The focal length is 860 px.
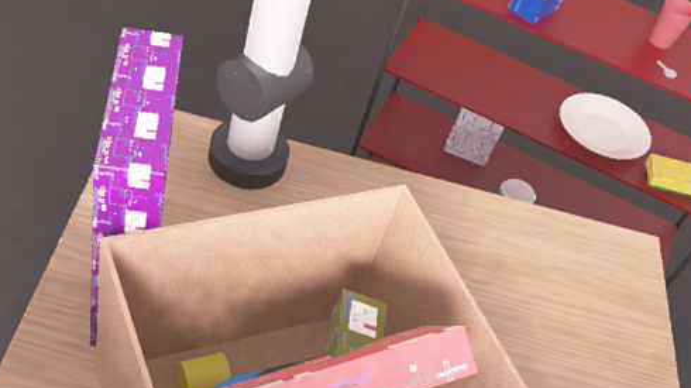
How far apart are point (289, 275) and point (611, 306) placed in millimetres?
450

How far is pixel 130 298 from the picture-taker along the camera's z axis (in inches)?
31.33

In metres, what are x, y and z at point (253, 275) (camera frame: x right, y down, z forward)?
(-0.092, 0.082, 0.853)

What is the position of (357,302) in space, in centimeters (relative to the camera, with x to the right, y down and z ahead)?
(1.0, 9.9, 78.5)

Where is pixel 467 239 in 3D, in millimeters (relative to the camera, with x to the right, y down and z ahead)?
(155, 58, 1127)

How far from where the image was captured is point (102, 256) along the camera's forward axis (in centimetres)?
72.3

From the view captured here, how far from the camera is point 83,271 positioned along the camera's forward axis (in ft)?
3.12

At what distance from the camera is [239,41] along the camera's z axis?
2669mm

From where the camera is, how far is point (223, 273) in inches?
32.58

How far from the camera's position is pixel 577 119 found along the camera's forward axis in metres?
1.98

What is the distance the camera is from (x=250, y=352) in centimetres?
93.2

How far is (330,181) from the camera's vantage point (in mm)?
1139

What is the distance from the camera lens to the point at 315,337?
0.96 metres
